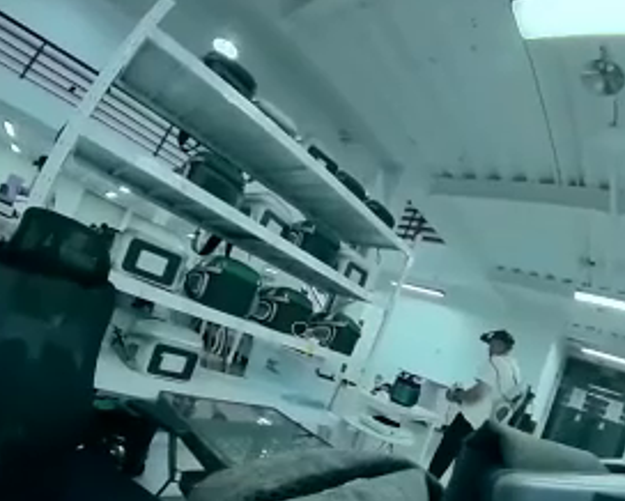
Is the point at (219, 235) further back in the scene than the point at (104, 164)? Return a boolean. True
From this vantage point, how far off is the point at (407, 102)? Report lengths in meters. 2.57
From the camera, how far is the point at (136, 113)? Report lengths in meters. 6.29
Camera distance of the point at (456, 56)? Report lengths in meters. 1.97
